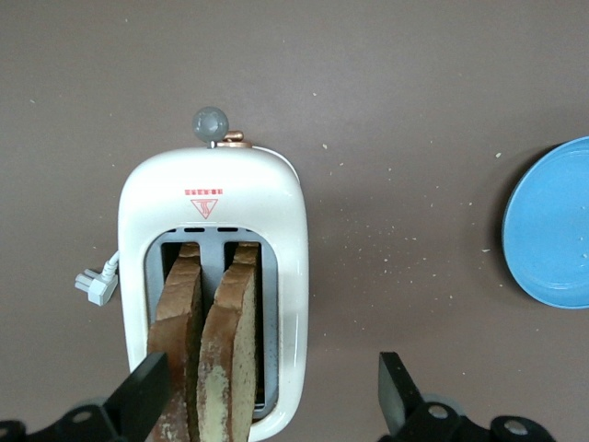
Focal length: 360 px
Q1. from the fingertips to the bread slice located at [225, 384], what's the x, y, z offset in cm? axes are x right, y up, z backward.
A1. (-2.5, -1.7, -1.2)

